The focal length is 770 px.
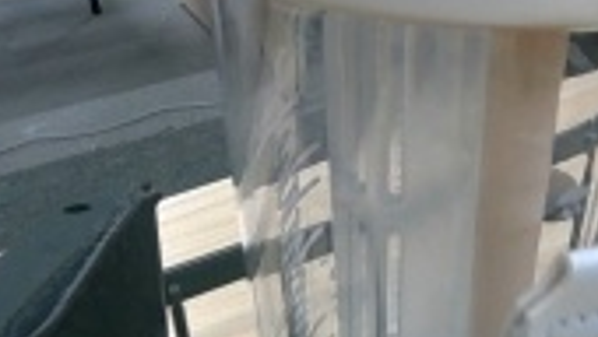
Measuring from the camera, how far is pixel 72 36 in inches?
80.22

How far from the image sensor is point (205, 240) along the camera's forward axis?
0.356 metres

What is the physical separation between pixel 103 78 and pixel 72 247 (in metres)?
1.832

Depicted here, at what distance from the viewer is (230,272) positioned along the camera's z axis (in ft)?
0.622

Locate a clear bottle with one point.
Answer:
(392,272)

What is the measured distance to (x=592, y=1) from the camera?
2.69 inches

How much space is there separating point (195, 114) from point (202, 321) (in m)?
1.436

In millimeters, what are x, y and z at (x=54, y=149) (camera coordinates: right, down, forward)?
(-487, -40, 1620)

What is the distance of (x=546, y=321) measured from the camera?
0.268 feet

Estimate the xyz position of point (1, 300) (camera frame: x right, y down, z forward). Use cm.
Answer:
(-2.7, 1.2, 7.5)

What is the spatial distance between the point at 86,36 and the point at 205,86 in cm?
41.9

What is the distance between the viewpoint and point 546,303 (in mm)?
80

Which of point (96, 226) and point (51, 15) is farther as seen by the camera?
point (51, 15)

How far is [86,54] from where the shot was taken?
1953 mm

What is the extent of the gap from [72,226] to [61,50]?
6.529 feet

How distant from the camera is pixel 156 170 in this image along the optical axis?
155.5 centimetres
